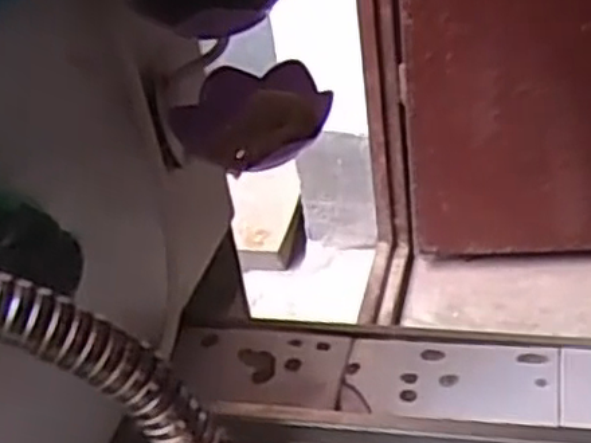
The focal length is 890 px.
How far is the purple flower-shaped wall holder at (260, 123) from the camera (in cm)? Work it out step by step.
Edges: (167, 115), (329, 115)
Actual size ≈ 11.3 cm
Size in pixels = 329 - 167 = 162 px
Distance from the camera = focal length × actual size / size in pixels = 890 × 11.3 / 162 = 62.1 cm
